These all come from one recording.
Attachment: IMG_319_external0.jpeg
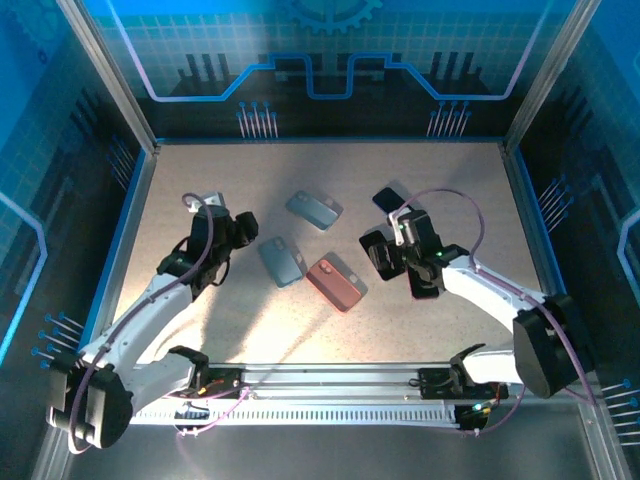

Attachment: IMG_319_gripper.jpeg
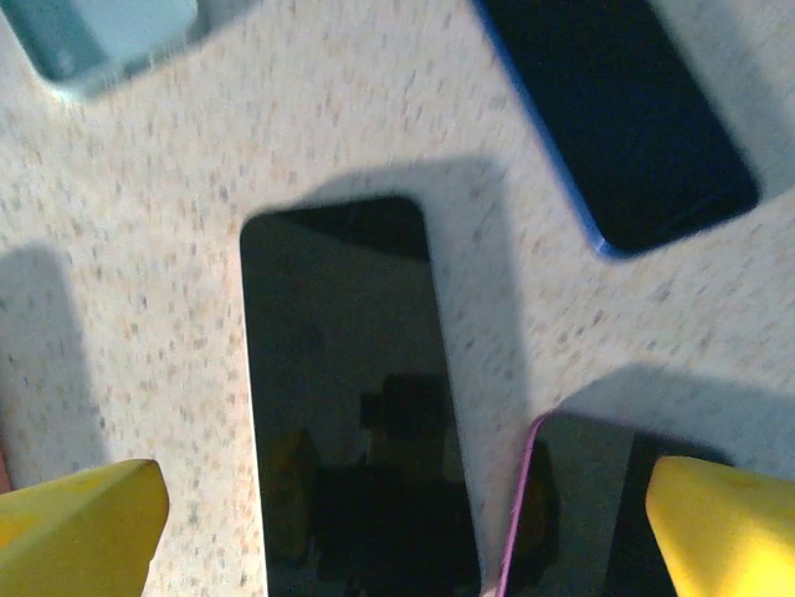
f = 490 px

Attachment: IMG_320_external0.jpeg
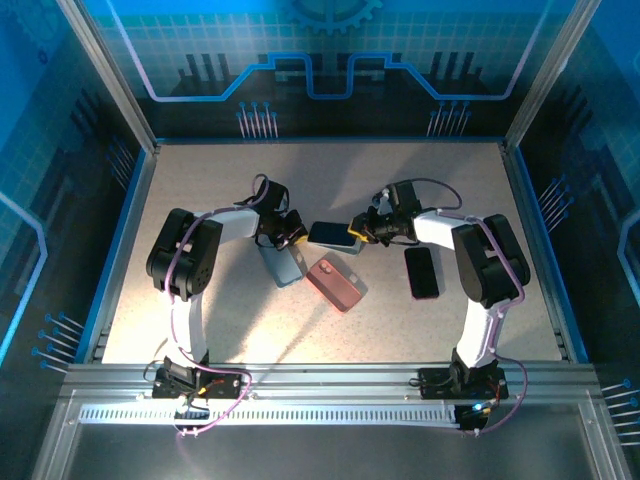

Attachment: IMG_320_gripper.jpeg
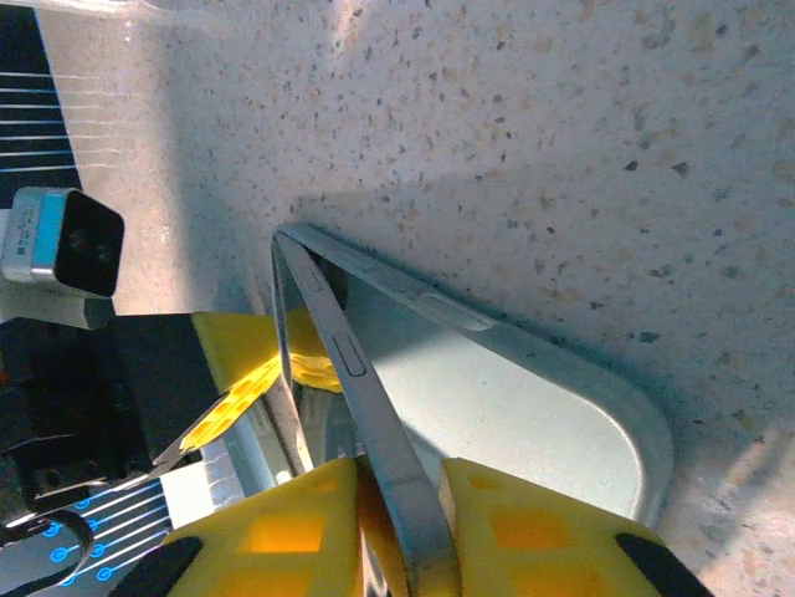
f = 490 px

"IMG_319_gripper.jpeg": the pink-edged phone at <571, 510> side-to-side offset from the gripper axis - right: 55 mm
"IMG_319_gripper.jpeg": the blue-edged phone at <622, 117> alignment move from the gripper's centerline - right: 87 mm, up: 53 mm
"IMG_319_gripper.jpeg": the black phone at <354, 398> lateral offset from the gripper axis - left: 18 mm
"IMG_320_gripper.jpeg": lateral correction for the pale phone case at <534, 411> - right
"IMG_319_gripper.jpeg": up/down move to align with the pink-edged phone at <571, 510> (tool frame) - down: 58 mm
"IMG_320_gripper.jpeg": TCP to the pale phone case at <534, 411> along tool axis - 25 mm
